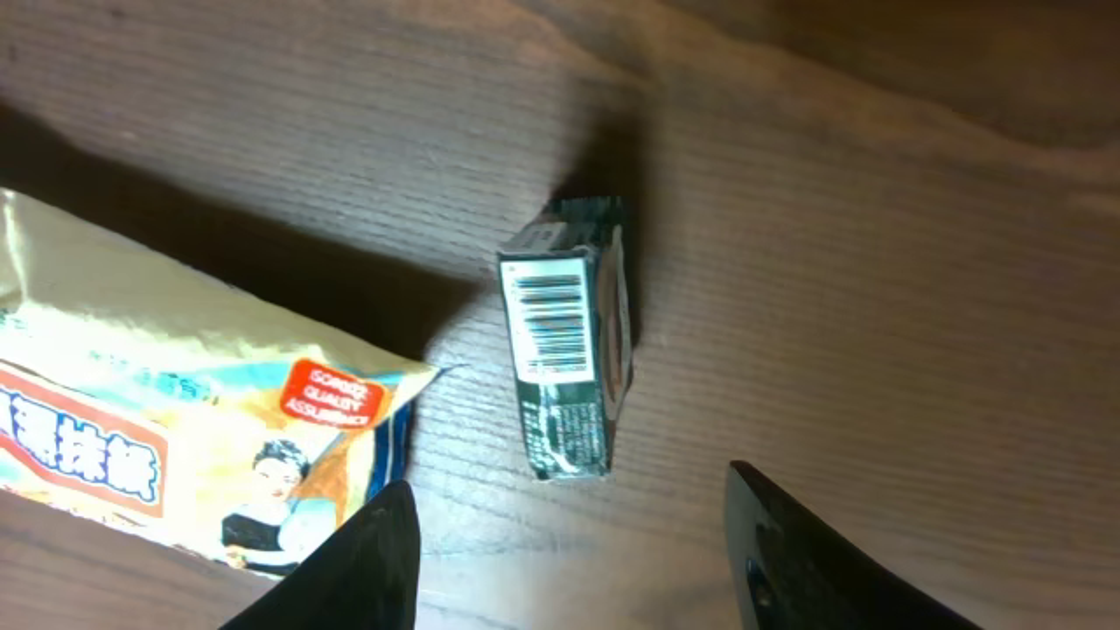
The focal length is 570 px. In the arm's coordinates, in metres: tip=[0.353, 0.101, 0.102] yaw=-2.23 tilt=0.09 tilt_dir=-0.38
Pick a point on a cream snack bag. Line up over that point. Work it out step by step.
Cream snack bag: at (196, 405)
Going straight down, the gripper lands at: (559, 400)
Error right in the image ≈ -0.108 m
Error up in the image ≈ -0.018 m
Image right, in the arm's axes = (cos(yaw), sin(yaw)) = (cos(-2.23), sin(-2.23)) = (-0.612, -0.790)
Image up, in the arm's axes = (-sin(yaw), cos(yaw)) = (0.790, -0.612)
Move = error right × image right + error up × image up = -0.108 × (-0.612, -0.790) + (-0.018) × (0.790, -0.612) = (0.052, 0.096) m
Target = tip + move = (0.353, 0.101) + (0.052, 0.096) = (0.405, 0.197) m
Length of the move = √(0.052² + 0.096²) = 0.109 m
Lined up already (within 0.02 m)? 0.109 ≥ 0.02, so no
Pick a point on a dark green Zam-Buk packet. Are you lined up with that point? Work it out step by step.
Dark green Zam-Buk packet: at (562, 273)
Going straight down, the gripper lands at: (559, 400)
Error right in the image ≈ 0.001 m
Error up in the image ≈ 0.031 m
Image right, in the arm's axes = (cos(yaw), sin(yaw)) = (cos(-2.23), sin(-2.23)) = (-0.612, -0.790)
Image up, in the arm's axes = (-sin(yaw), cos(yaw)) = (0.790, -0.612)
Move = error right × image right + error up × image up = 0.001 × (-0.612, -0.790) + 0.031 × (0.790, -0.612) = (0.024, -0.020) m
Target = tip + move = (0.353, 0.101) + (0.024, -0.020) = (0.377, 0.081) m
Length of the move = √(0.024² + (-0.020)²) = 0.031 m
Lined up (within 0.02 m)? 0.031 ≥ 0.02, so no
